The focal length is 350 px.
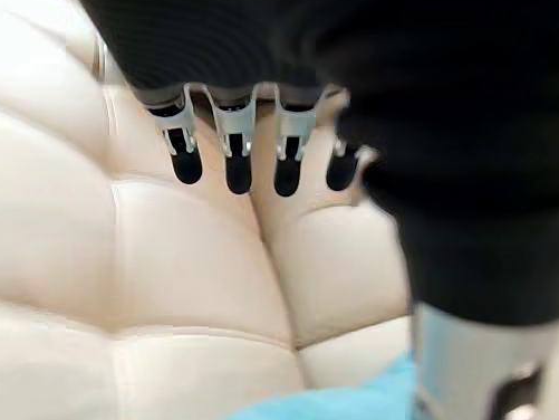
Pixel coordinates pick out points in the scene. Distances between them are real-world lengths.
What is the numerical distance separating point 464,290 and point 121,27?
86 millimetres

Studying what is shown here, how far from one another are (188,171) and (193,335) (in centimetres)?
23.8

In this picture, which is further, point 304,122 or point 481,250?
point 304,122

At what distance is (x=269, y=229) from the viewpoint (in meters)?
0.658

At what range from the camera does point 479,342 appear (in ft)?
0.207

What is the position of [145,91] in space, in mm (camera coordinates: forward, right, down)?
(98, -36, -31)

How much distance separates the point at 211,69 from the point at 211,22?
15 millimetres

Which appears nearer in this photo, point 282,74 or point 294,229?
point 282,74

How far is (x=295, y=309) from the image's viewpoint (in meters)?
0.548

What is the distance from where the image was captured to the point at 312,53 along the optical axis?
67 millimetres

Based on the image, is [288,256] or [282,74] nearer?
[282,74]

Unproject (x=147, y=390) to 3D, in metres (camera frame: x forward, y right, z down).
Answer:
(0.280, -0.110, 0.150)

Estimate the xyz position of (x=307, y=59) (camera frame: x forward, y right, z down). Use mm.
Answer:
(70, 5, -28)

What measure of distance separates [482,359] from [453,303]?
0.039 feet

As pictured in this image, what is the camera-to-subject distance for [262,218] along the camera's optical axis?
67.4cm

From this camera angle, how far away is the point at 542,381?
70 mm

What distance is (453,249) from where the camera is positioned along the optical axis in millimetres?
60

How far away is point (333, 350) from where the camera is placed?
49.2cm

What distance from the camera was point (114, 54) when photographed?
0.086 meters

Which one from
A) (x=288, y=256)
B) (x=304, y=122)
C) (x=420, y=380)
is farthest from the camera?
(x=288, y=256)

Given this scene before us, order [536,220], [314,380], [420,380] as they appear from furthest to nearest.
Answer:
[314,380], [420,380], [536,220]

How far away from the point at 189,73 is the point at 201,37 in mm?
13

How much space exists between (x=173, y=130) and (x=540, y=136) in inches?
5.33
